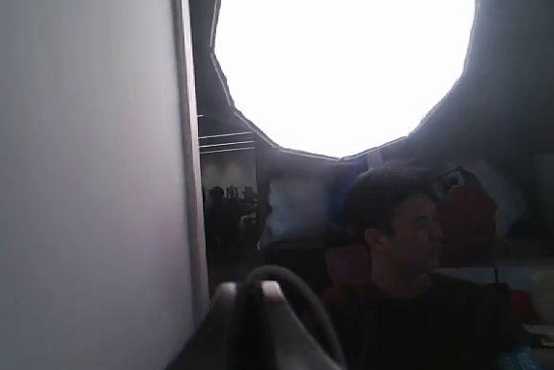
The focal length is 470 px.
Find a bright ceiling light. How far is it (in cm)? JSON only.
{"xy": [341, 56], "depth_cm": 158.8}
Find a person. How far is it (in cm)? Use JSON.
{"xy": [399, 270], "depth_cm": 125.8}
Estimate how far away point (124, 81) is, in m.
1.088
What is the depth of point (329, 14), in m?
1.546
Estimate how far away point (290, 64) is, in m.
1.641
